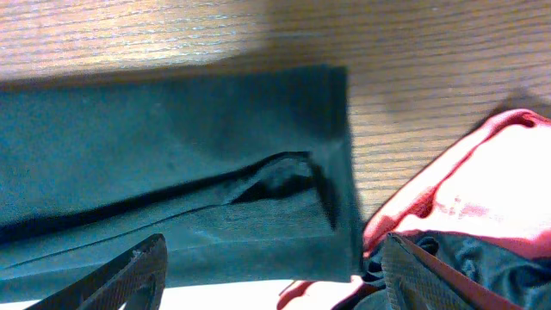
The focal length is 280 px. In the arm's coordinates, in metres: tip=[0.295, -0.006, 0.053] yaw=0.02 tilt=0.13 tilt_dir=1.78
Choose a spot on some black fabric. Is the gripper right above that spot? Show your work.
Black fabric: at (201, 160)
Where the gripper would land: (276, 183)
Error right in the picture ~ -0.041 m
Error up in the picture ~ 0.013 m
Picture right, in the arm's axes = (cos(yaw), sin(yaw)) = (cos(0.02), sin(0.02)) = (1.000, 0.020)
Picture up, in the arm's axes = (-sin(yaw), cos(yaw)) = (-0.020, 1.000)
Move = error right * picture right + error up * picture up = -0.041 * (1.000, 0.020) + 0.013 * (-0.020, 1.000) = (-0.041, 0.012) m
Goal = tip + move = (0.295, -0.006) + (-0.041, 0.012) = (0.254, 0.006) m
Length of the move = sqrt((-0.041)**2 + 0.012**2) = 0.043 m
Lined up (within 0.02 m)? 0.043 >= 0.02, so no
